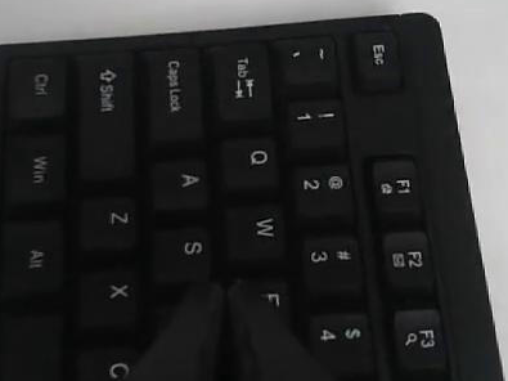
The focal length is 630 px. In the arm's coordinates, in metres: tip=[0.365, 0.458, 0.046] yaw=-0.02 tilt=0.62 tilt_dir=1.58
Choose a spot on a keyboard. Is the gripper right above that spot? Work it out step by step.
Keyboard: at (287, 157)
Going straight down, the gripper lands at: (220, 358)
Gap right in the picture ≈ 0.016 m
Gap up in the picture ≈ 0.052 m
Picture right, in the arm's axes = (cos(yaw), sin(yaw)) = (cos(-0.02), sin(-0.02)) = (1.000, -0.020)
Picture up, in the arm's axes = (-sin(yaw), cos(yaw)) = (0.020, 1.000)
Move = gap right × picture right + gap up × picture up = 0.016 × (1.000, -0.020) + 0.052 × (0.020, 1.000) = (0.017, 0.052) m
Goal = tip + move = (0.365, 0.458) + (0.017, 0.052) = (0.382, 0.510) m
Distance to move = √(0.017² + 0.052²) = 0.055 m
Lined up (within 0.02 m)? 0.055 ≥ 0.02, so no
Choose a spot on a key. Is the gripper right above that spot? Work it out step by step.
Key: at (107, 84)
Going straight down, the gripper lands at: (220, 358)
Gap right in the picture ≈ -0.033 m
Gap up in the picture ≈ 0.073 m
Picture right, in the arm's axes = (cos(yaw), sin(yaw)) = (cos(-0.02), sin(-0.02)) = (1.000, -0.020)
Picture up, in the arm's axes = (-sin(yaw), cos(yaw)) = (0.020, 1.000)
Move = gap right × picture right + gap up × picture up = -0.033 × (1.000, -0.020) + 0.073 × (0.020, 1.000) = (-0.032, 0.074) m
Goal = tip + move = (0.365, 0.458) + (-0.032, 0.074) = (0.333, 0.532) m
Distance to move = √((-0.032)² + 0.074²) = 0.081 m
Lined up (within 0.02 m)? 0.081 ≥ 0.02, so no
